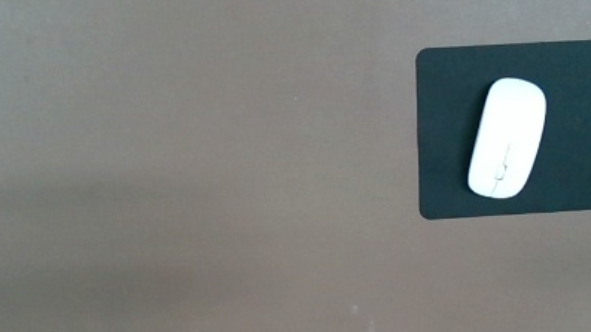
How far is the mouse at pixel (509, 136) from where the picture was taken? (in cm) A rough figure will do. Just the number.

53

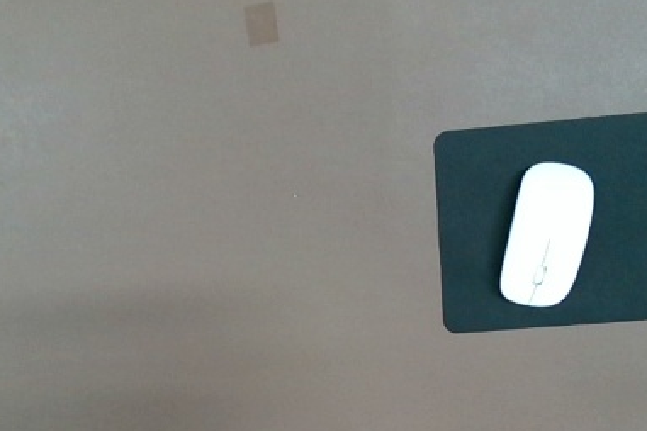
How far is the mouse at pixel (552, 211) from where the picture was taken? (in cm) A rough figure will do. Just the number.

50

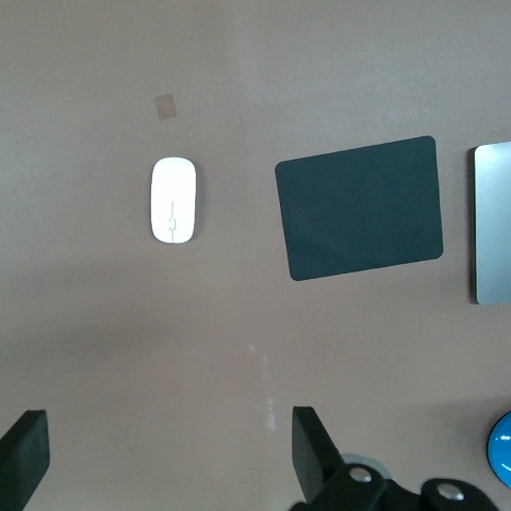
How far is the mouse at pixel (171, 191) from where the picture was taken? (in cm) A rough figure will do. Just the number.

54

